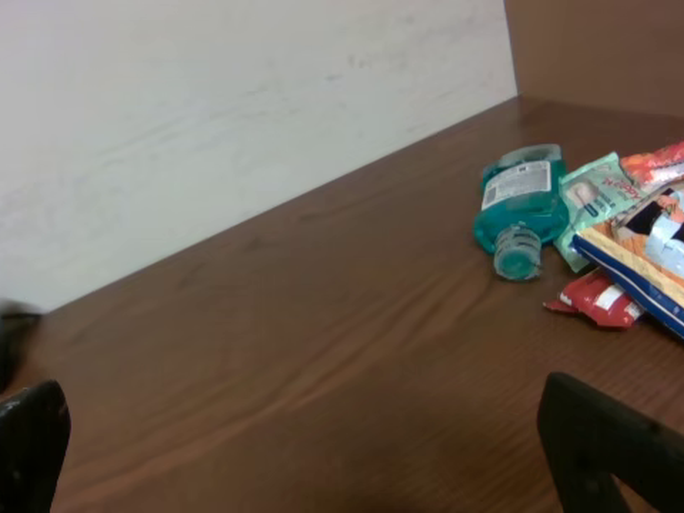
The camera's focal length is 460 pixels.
farther from camera: the spot at 677,185 than the spot at 127,171?
(a) No
(b) Yes
(a)

Which lies at the greater depth: the spot at 505,187 or the spot at 157,403?
(a) the spot at 505,187
(b) the spot at 157,403
(a)

Give me the range from the camera to the spot at 200,211.
(a) 590 mm
(b) 308 mm
(a)

